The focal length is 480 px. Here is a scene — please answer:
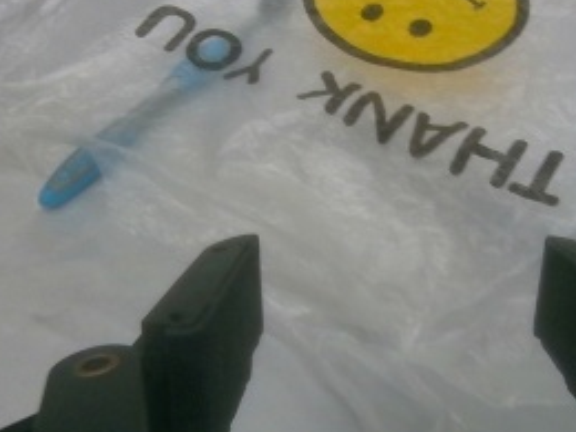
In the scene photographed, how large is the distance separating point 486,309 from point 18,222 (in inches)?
7.68

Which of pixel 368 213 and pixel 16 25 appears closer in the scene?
pixel 368 213

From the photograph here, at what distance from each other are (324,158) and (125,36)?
0.142 meters

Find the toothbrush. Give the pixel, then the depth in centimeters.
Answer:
(125, 125), 24.6 centimeters

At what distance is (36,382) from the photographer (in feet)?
0.582

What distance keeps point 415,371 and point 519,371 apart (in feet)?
0.127

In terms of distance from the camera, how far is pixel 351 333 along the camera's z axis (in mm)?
177

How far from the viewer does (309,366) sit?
17.2 centimetres

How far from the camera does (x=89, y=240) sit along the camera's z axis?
0.685ft

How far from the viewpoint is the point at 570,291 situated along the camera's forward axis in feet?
0.267

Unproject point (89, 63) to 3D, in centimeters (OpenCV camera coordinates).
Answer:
(-10.3, -8.1, 27.4)

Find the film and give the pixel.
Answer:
(453,271)

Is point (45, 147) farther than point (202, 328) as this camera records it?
Yes

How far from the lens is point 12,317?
0.192m

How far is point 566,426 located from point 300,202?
0.134 metres

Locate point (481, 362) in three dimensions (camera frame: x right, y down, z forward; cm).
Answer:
(7.1, 5.4, 16.7)

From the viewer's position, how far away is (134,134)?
242 millimetres

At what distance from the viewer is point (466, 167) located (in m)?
0.220

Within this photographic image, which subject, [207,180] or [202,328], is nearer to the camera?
[202,328]
